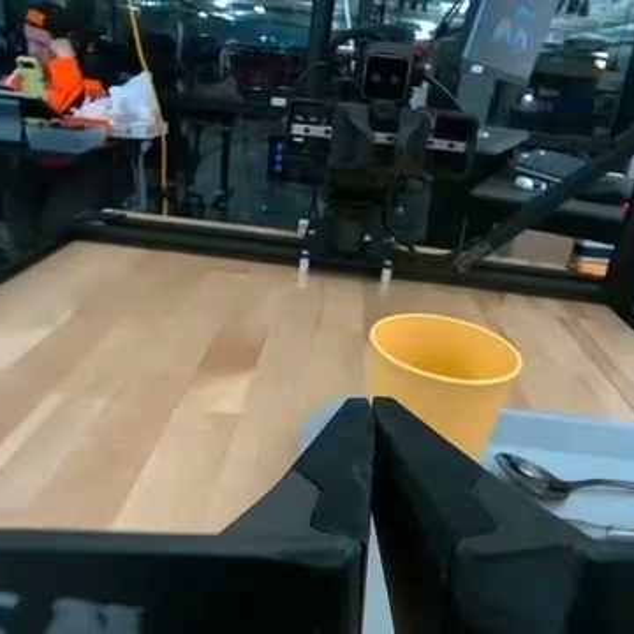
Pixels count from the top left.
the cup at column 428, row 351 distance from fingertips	24 cm
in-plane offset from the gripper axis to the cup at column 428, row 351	right by 6 cm and down by 8 cm
